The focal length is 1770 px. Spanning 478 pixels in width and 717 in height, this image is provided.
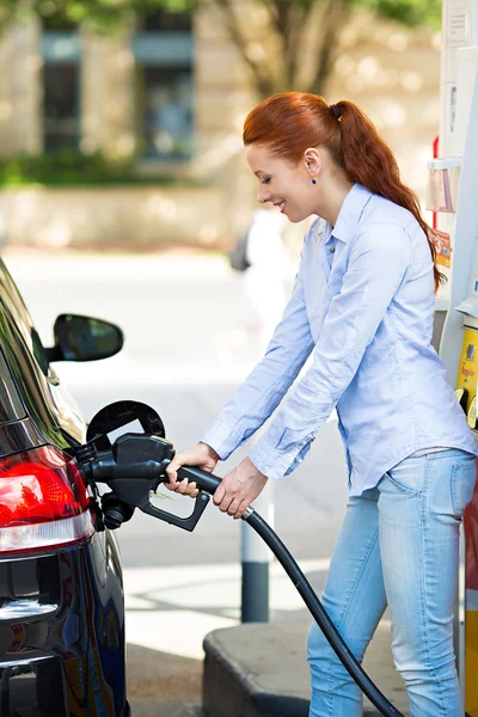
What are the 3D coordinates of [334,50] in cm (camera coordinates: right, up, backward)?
(187, 605, -3478)

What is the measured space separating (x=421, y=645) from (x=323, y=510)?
5652 mm

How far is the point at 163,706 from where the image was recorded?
19.3 ft

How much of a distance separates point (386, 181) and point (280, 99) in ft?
0.97

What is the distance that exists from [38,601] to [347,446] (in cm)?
95

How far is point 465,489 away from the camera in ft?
12.7

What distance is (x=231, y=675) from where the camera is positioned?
5.33 m

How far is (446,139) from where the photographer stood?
5.12 metres

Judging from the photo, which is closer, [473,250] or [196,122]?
[473,250]

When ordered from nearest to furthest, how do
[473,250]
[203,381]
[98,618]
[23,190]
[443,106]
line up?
[98,618]
[473,250]
[443,106]
[203,381]
[23,190]

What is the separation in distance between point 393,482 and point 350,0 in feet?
96.9

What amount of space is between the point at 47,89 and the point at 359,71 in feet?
22.3

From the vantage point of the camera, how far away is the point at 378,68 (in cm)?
3721

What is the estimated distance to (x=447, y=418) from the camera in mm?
3853

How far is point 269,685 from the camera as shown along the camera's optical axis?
5152 mm

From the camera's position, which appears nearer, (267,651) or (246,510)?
(246,510)

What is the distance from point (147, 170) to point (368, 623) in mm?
33863

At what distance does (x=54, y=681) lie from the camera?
330cm

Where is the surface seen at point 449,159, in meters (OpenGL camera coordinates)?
(0.55, 0.52, -4.59)

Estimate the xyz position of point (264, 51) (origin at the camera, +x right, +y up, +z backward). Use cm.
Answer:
(53, 634, -3659)

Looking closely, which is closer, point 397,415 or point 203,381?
point 397,415

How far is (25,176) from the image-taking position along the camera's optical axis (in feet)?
116

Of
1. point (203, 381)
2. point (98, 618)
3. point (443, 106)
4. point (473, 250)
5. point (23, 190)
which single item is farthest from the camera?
point (23, 190)
